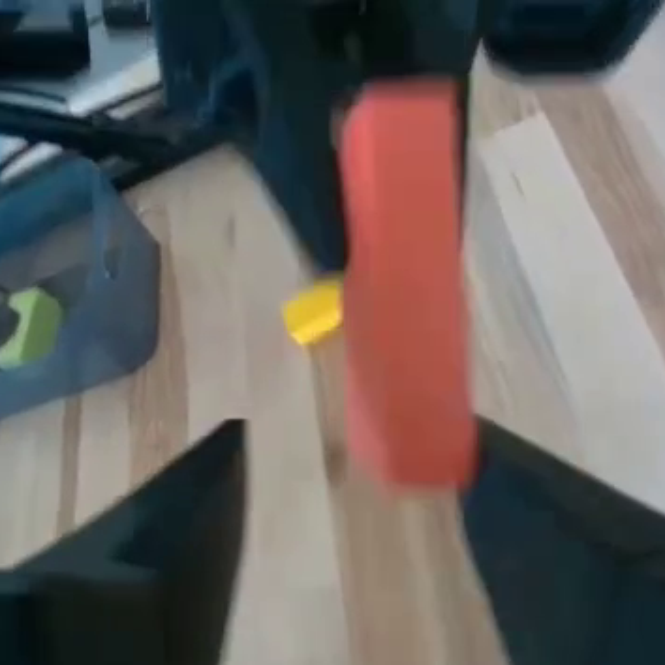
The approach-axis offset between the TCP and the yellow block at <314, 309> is 25.8 centimetres.
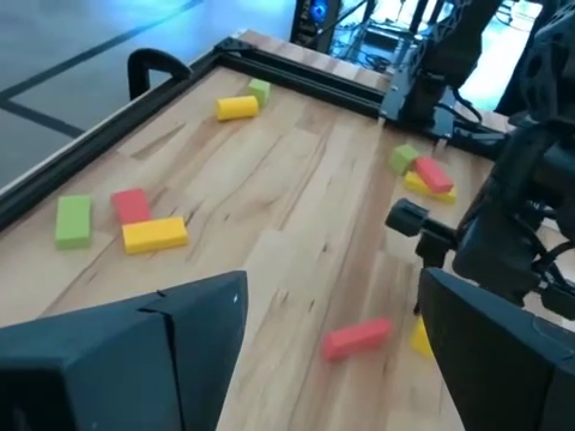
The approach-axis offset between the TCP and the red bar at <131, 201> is 29.8 centimetres.
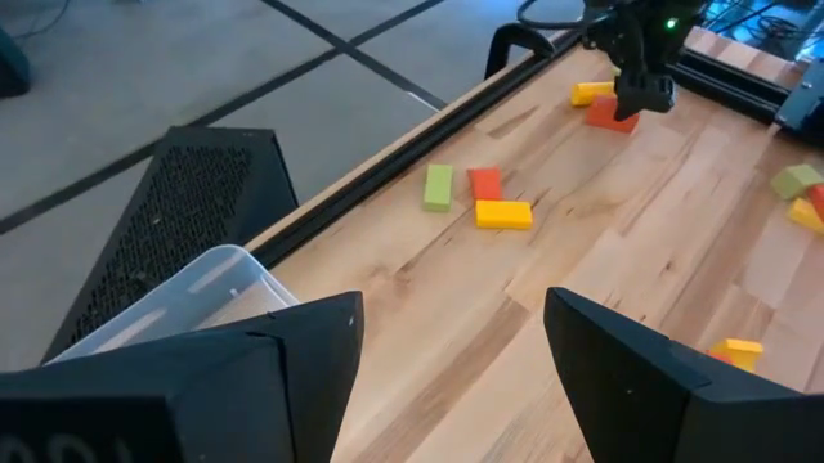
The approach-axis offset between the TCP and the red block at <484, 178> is 38.9 centimetres.
